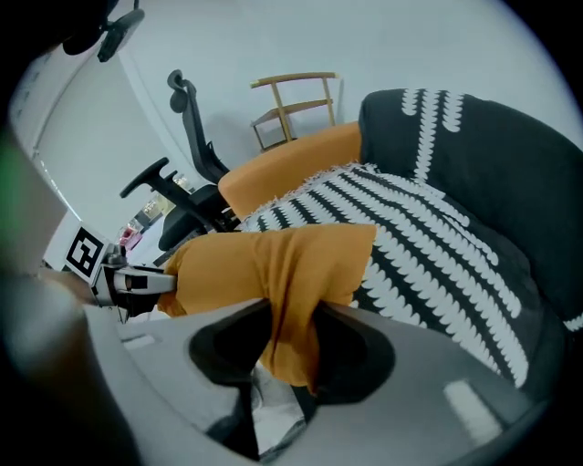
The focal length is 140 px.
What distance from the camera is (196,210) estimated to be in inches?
21.26

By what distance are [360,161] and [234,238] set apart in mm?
554

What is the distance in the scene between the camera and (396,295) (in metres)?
0.173

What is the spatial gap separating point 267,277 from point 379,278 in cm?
19.7

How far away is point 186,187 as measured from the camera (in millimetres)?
1008

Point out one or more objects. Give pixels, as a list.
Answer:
- dark pillow (484, 137)

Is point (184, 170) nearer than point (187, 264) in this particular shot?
No

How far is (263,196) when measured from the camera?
17.59 inches

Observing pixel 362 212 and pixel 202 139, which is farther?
pixel 202 139

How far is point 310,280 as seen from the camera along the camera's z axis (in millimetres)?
95

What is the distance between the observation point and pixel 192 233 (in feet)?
2.078

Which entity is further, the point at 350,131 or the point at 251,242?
the point at 350,131

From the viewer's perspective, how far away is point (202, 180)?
40.21 inches

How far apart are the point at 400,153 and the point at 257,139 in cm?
103.4

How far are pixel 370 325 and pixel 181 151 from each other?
4.480ft

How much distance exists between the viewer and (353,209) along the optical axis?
33.0cm

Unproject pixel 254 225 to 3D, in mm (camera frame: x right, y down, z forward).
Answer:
(-123, -24, 446)

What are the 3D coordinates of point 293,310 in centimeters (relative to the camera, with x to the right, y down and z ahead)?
(0.1, 5.5, 9.1)
